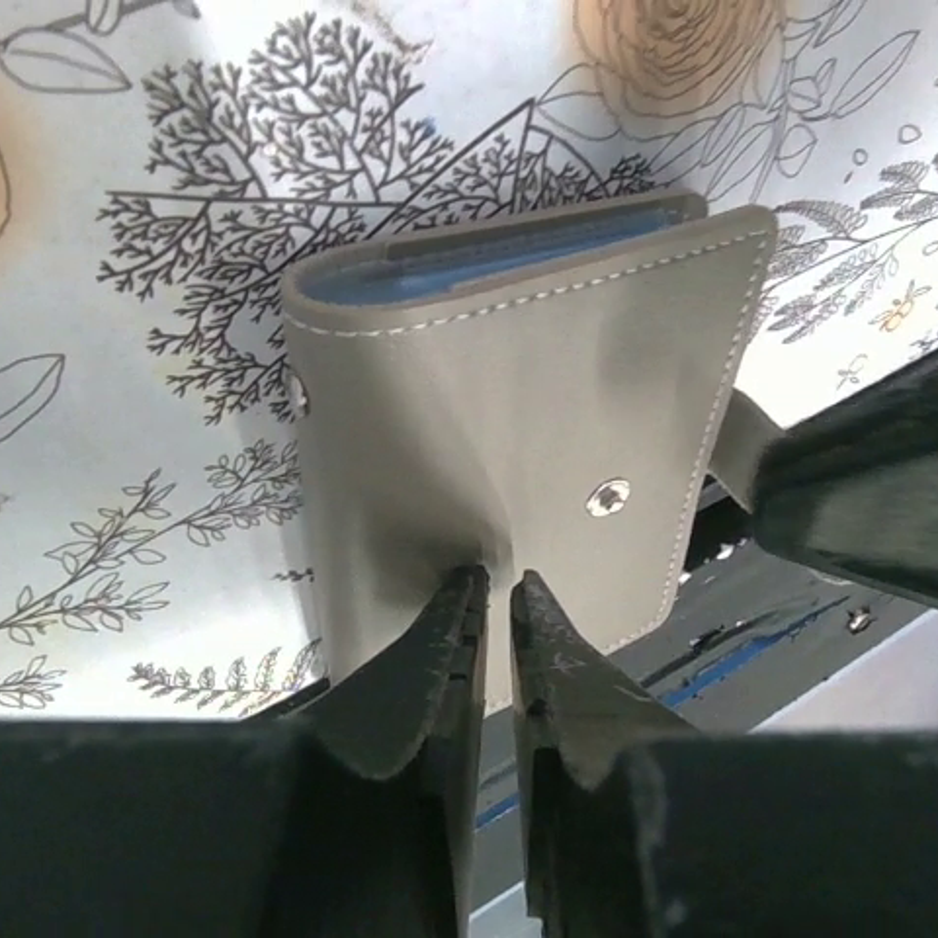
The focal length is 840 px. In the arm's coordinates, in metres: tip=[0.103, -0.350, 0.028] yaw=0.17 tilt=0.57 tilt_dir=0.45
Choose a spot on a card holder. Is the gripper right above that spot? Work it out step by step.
Card holder: pixel (516, 346)
Going straight down, the gripper lands at: (494, 583)
Gap right in the image ~ 0.003 m
Gap up in the image ~ 0.049 m
Image right, in the arm's axes = (cos(yaw), sin(yaw)) = (cos(0.17), sin(0.17)) = (0.986, 0.169)
Image up, in the arm's axes = (-sin(yaw), cos(yaw)) = (-0.169, 0.986)
Move = gap right * image right + gap up * image up = 0.003 * (0.986, 0.169) + 0.049 * (-0.169, 0.986) = (-0.005, 0.049) m
Goal = tip + move = (0.103, -0.350) + (-0.005, 0.049) = (0.098, -0.301) m
Distance to move = sqrt((-0.005)**2 + 0.049**2) = 0.049 m
Lined up (within 0.02 m)? 0.049 >= 0.02, so no
